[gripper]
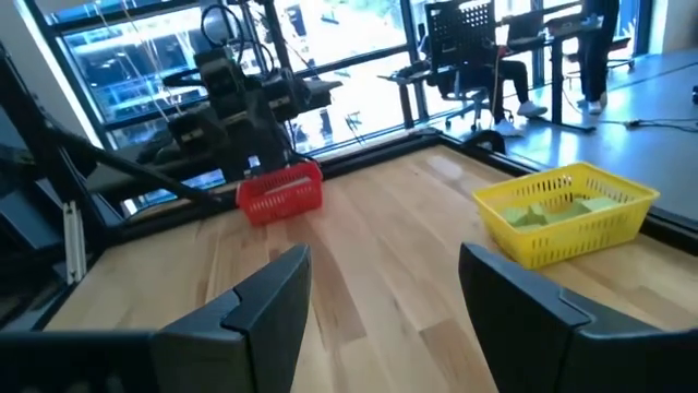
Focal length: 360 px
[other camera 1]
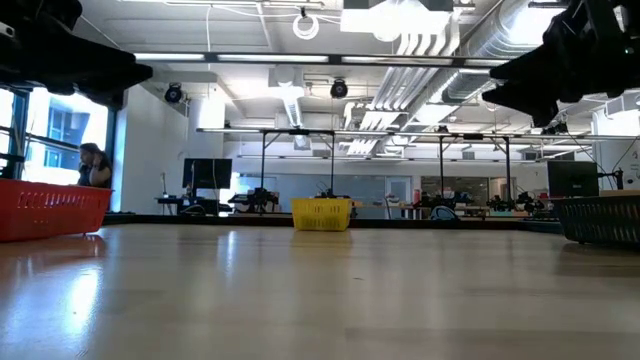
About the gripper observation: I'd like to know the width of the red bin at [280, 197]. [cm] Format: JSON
{"value_cm": 15.0}
